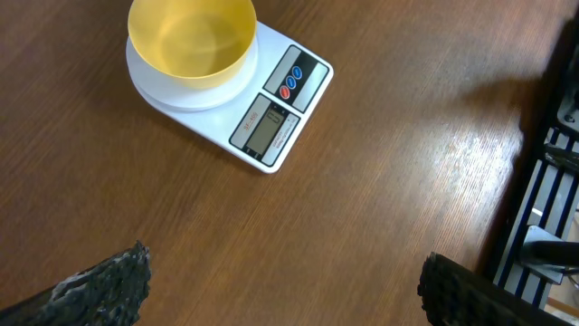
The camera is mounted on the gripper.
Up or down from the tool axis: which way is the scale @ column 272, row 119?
down
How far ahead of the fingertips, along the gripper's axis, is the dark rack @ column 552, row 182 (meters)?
0.226 meters
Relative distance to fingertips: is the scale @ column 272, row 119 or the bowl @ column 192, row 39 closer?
the scale
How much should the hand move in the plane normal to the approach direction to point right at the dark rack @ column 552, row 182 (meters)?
right 0.308 meters, down 0.097 meters
